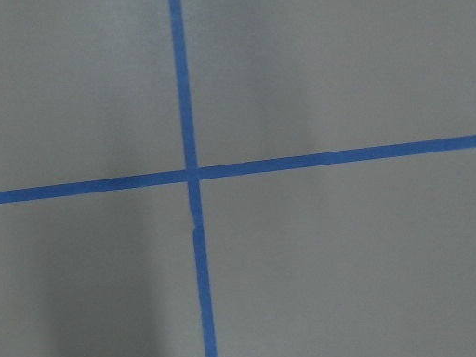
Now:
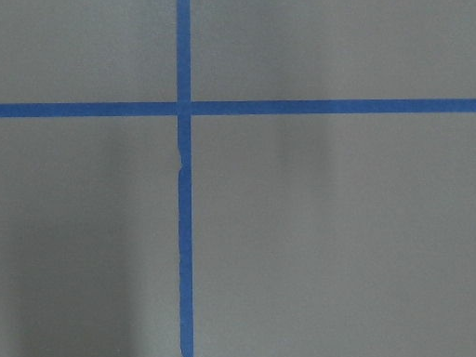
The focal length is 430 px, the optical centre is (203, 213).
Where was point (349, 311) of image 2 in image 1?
[364, 346]
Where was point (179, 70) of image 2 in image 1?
[185, 141]
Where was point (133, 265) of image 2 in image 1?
[160, 321]
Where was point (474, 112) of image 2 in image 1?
[458, 149]
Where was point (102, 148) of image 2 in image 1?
[123, 217]
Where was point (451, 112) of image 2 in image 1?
[436, 151]
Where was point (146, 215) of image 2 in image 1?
[167, 273]
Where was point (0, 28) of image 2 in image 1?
[25, 122]
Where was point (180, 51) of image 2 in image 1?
[184, 125]
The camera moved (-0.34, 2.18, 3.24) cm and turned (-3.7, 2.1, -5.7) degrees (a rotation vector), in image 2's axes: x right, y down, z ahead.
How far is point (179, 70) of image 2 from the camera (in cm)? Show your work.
In image 1: (185, 141)
Lens distortion: small
Without the rotation = (185, 141) rotated by (3.7, -2.1, 5.7) degrees = (178, 110)
Parallax in y = 110 - 70 = 40 px
Pixels from centre = 110 - 213 = -103 px
Depth = (focal length · move down - pixels from centre · move ahead) / parallax = (430 · 2.18 - (-103) · 3.24) / 40 = (937.4 - (-333.72)) / 40 = 1271.12 / 40 = 31.8 cm
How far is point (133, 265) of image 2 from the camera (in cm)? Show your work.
In image 1: (160, 321)
Lens distortion: small
Without the rotation = (160, 321) rotated by (3.7, -2.1, 5.7) degrees = (136, 287)
Parallax in y = 287 - 265 = 22 px
Pixels from centre = 287 - 213 = 74 px
Depth = (focal length · move down - pixels from centre · move ahead) / parallax = (430 · 2.18 - 74 · 3.24) / 22 = (937.4 - 239.76) / 22 = 697.64 / 22 = 31.7 cm
